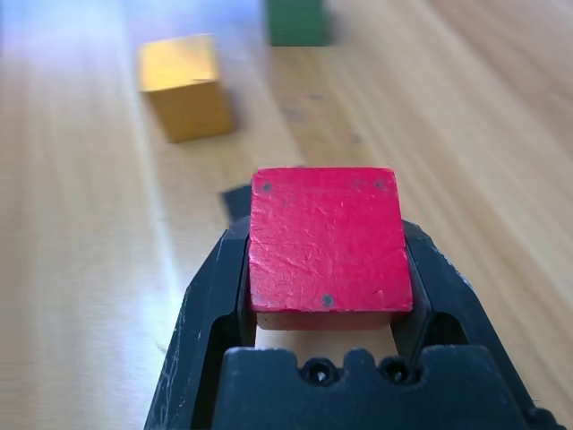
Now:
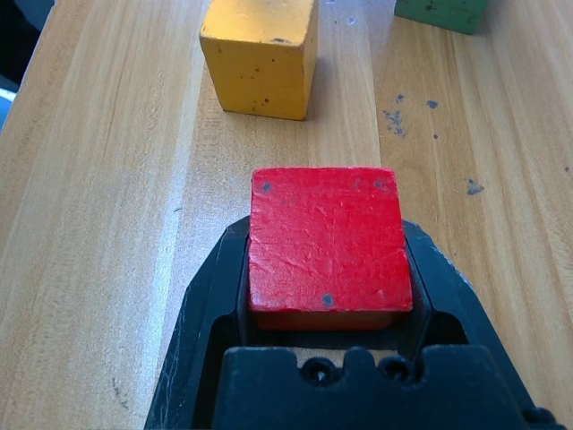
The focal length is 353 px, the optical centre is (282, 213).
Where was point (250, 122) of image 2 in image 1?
[192, 145]
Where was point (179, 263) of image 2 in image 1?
[177, 255]
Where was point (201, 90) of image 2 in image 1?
[147, 134]
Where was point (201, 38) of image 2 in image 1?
[143, 93]
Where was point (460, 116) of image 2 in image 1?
[335, 99]
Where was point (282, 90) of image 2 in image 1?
[210, 113]
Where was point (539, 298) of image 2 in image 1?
[418, 192]
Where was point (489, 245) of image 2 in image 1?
hidden
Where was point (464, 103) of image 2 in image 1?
[335, 90]
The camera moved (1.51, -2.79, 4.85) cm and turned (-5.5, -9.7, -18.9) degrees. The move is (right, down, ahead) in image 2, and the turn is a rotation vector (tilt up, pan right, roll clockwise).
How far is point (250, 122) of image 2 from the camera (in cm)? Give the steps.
Same point in image 1: (192, 145)
Lens distortion: small
With the camera's turn undone = (192, 145) rotated by (5.5, 9.7, 18.9) degrees = (283, 95)
Disparity in x = 283 − 250 = 33 px
Pixels from centre = 283 − 282 = 1 px
Depth = (focal length × move right − pixels from centre × move ahead) / disparity = (353 × 1.51 − 1 × 4.85) / 33 = (533.03 − 4.85) / 33 = 528.18 / 33 = 16.0 cm
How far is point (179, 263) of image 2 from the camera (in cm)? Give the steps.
Same point in image 1: (177, 255)
Lens distortion: small
With the camera's turn undone = (177, 255) rotated by (5.5, 9.7, 18.9) degrees = (237, 195)
Disparity in y = 195 − 263 = -68 px
Pixels from centre = 195 − 213 = -18 px
Depth = (focal length × move down − pixels from centre × move ahead) / disparity = (353 × (-2.79) − (-18) × 4.85) / (-68) = (-984.87 − (-87.3)) / (-68) = -897.57 / (-68) = 13.2 cm
